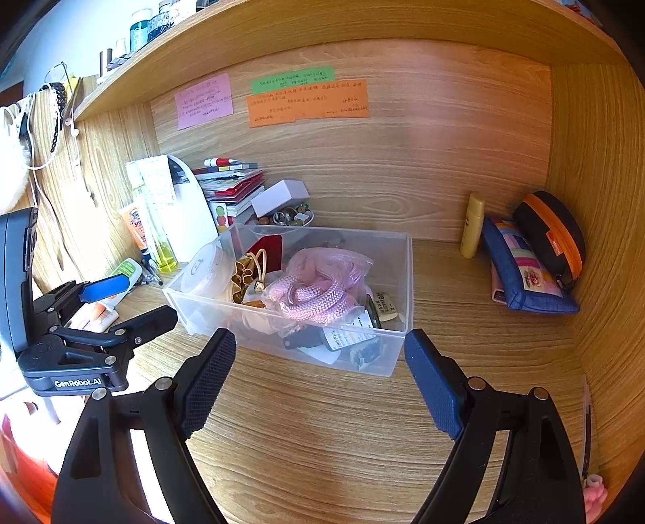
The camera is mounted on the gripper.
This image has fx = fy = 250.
Operator: What's the camera's distance to the spot at pixel (157, 129) in cm? Number only.
Robot: 41.7
Operator: What's the camera's distance to the spot at pixel (471, 334) in cm? Number only.
Robot: 24.2
Operator: What's the camera's distance to the spot at pixel (265, 445) in cm? Number only.
Robot: 17.3
Operator: What's the camera's distance to the spot at pixel (311, 260) in cm? Number only.
Robot: 23.5
